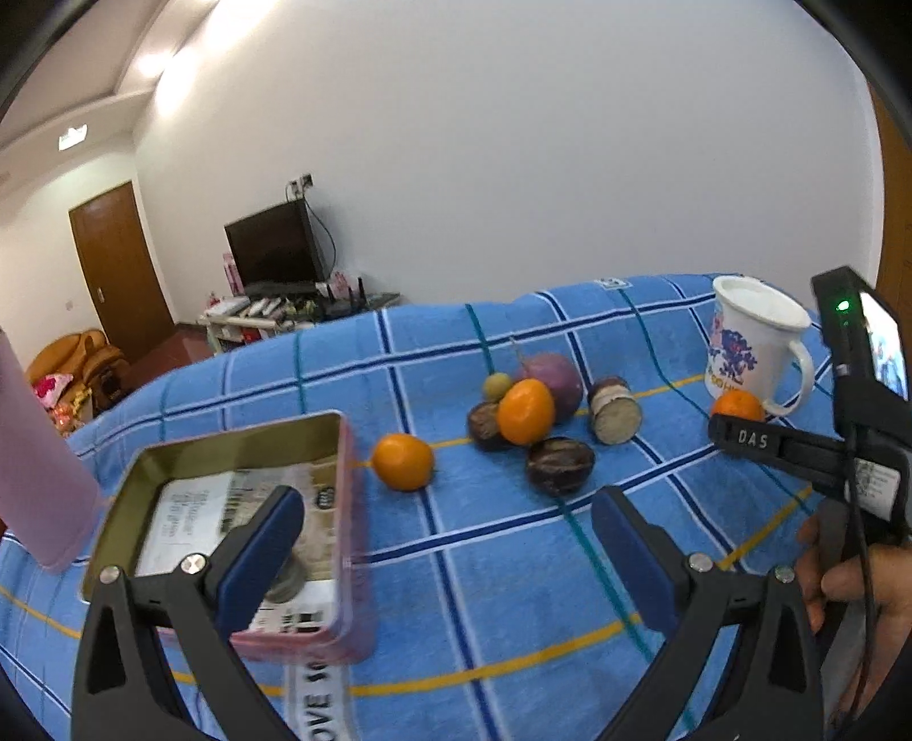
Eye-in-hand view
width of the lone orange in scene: 0.04 metres.
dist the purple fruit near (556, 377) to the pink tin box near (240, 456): 0.24 metres.
